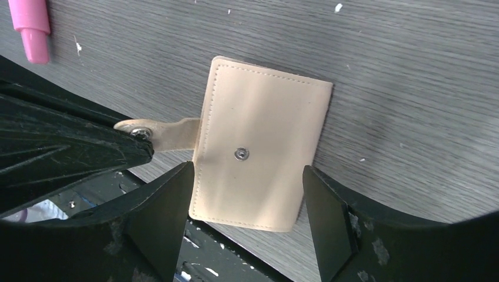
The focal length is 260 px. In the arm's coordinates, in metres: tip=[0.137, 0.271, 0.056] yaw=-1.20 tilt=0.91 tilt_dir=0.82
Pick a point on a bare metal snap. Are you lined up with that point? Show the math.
Bare metal snap: pixel (239, 154)
Spot straight below the gripper: (255, 167)
Gap right in the image: about -0.008 m
Gap up in the image: about 0.009 m
Image right, in the arm's axes = (cos(yaw), sin(yaw)) = (cos(-1.20), sin(-1.20)) = (0.362, -0.932)
Image up, in the arm's axes = (-sin(yaw), cos(yaw)) = (0.932, 0.362)
Move = gap right * image right + gap up * image up = -0.008 * (0.362, -0.932) + 0.009 * (0.932, 0.362) = (0.005, 0.011) m
Goal = tip + move = (0.137, 0.271) + (0.005, 0.011) = (0.142, 0.282) m
Distance to move = sqrt(0.005^2 + 0.011^2) = 0.012 m
Lined up (within 0.02 m)? 0.012 < 0.02, so yes
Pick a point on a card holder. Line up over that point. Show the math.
Card holder: pixel (270, 118)
Spot straight below the gripper: (255, 167)
Gap right in the image: about 0.009 m
Gap up in the image: about 0.031 m
Image right, in the arm's axes = (cos(yaw), sin(yaw)) = (cos(-1.20), sin(-1.20)) = (0.362, -0.932)
Image up, in the arm's axes = (-sin(yaw), cos(yaw)) = (0.932, 0.362)
Move = gap right * image right + gap up * image up = 0.009 * (0.362, -0.932) + 0.031 * (0.932, 0.362) = (0.032, 0.003) m
Goal = tip + move = (0.137, 0.271) + (0.032, 0.003) = (0.169, 0.274) m
Distance to move = sqrt(0.032^2 + 0.003^2) = 0.032 m
Already lined up (within 0.02 m)? 0.032 >= 0.02, so no
